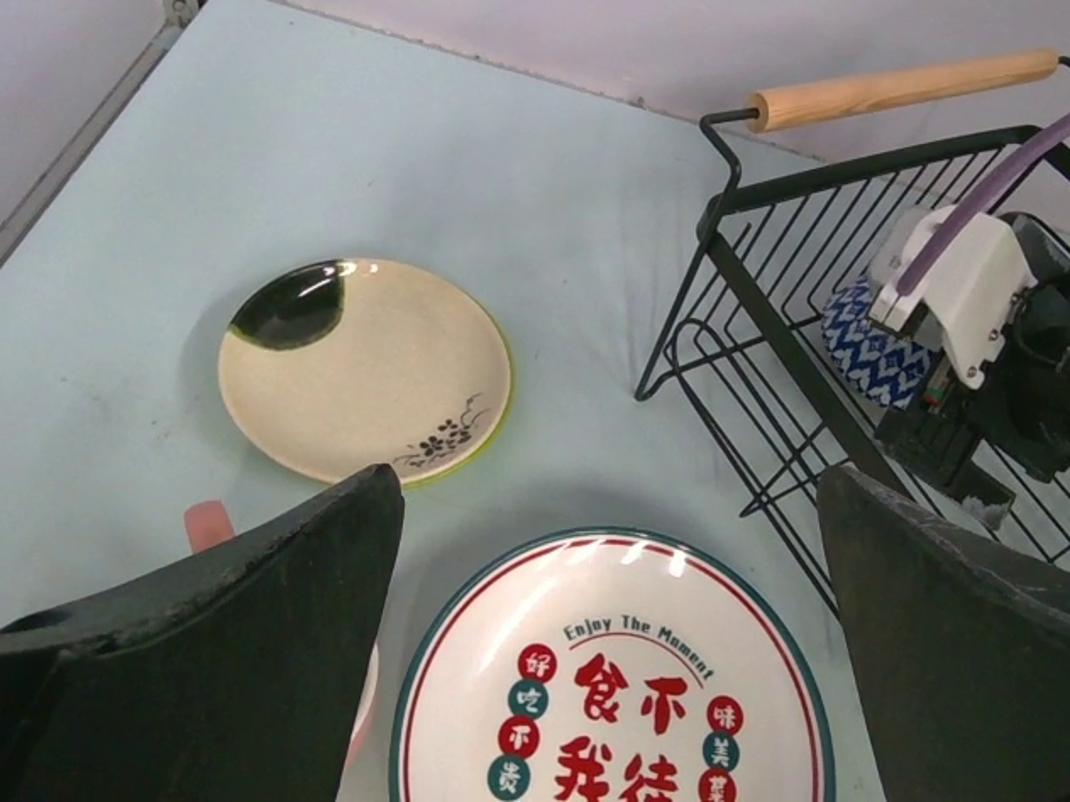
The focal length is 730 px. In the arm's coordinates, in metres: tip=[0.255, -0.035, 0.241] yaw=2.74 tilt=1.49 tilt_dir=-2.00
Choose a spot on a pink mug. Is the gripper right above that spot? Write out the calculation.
Pink mug: pixel (207, 521)
Going straight down, the gripper lands at: (484, 704)
Offset right in the image: about -0.114 m
Offset up in the image: about 0.044 m
Image right, in the arm's axes = (cos(yaw), sin(yaw)) = (cos(2.74), sin(2.74)) = (-0.920, 0.391)
Image up, in the arm's axes = (-sin(yaw), cos(yaw)) = (-0.391, -0.920)
Move = offset right * image right + offset up * image up = -0.114 * (-0.920, 0.391) + 0.044 * (-0.391, -0.920) = (0.088, -0.085) m
Target = tip + move = (0.255, -0.035) + (0.088, -0.085) = (0.343, -0.120) m
Distance to move = sqrt(0.088^2 + (-0.085)^2) = 0.122 m
Lined up (within 0.02 m)? 0.122 >= 0.02, so no
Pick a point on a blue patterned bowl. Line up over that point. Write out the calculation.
Blue patterned bowl: pixel (881, 361)
Going straight down, the gripper lands at: (484, 704)
Offset right in the image: about 0.231 m
Offset up in the image: about 0.213 m
Image right, in the arm's axes = (cos(yaw), sin(yaw)) = (cos(2.74), sin(2.74)) = (-0.920, 0.391)
Image up, in the arm's axes = (-sin(yaw), cos(yaw)) = (-0.391, -0.920)
Move = offset right * image right + offset up * image up = 0.231 * (-0.920, 0.391) + 0.213 * (-0.391, -0.920) = (-0.296, -0.106) m
Target = tip + move = (0.255, -0.035) + (-0.296, -0.106) = (-0.041, -0.141) m
Distance to move = sqrt((-0.296)^2 + (-0.106)^2) = 0.314 m
Lined up before the move (within 0.02 m)? 0.314 >= 0.02, so no
